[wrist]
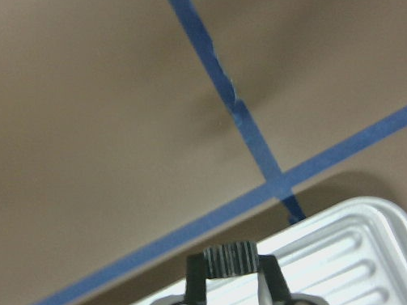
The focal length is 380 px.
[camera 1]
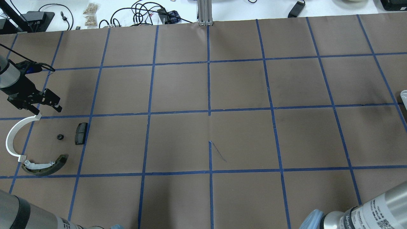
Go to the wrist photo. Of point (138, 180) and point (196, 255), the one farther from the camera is point (138, 180).
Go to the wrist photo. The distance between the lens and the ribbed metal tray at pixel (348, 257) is 8.7 inches.
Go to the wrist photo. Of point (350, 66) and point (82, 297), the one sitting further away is point (82, 297).
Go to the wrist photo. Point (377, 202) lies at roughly 8.1 inches from the camera.
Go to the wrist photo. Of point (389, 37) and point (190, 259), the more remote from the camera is point (389, 37).
